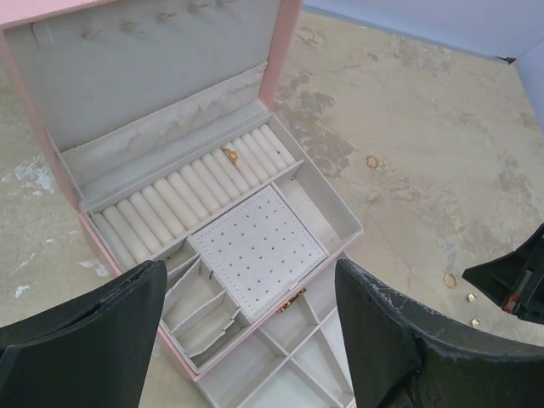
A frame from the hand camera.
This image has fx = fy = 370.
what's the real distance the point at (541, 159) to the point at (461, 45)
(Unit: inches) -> 11.4 inches or so.
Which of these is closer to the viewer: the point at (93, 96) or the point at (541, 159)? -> The point at (93, 96), by the look of it.
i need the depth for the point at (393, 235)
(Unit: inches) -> It's about 20.2 inches away.
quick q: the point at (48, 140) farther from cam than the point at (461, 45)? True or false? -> False.
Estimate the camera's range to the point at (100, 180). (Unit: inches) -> Estimated at 12.4 inches.
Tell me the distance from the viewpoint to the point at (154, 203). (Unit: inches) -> The depth is 13.3 inches.
